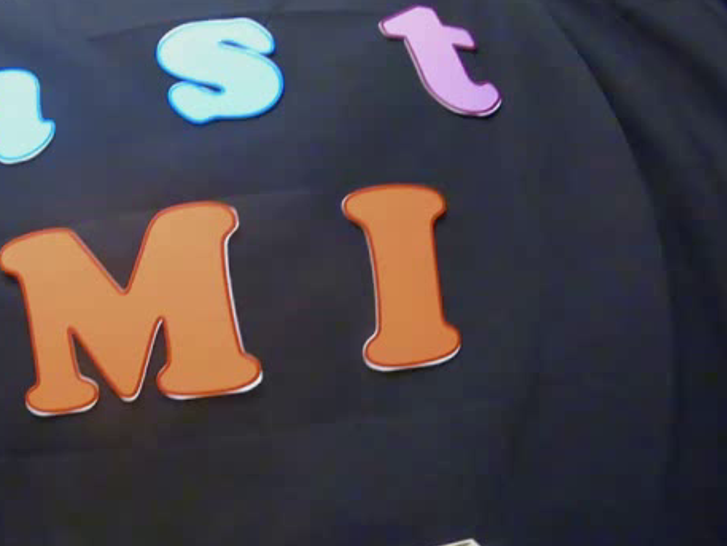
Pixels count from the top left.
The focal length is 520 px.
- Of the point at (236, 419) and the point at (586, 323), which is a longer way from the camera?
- The point at (586, 323).
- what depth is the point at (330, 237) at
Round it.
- 74 cm.
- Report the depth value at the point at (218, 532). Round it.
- 66 cm.
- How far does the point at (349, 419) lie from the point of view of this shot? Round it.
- 72 cm.
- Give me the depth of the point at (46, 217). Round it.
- 67 cm.
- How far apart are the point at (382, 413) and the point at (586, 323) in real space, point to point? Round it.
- 39 cm.
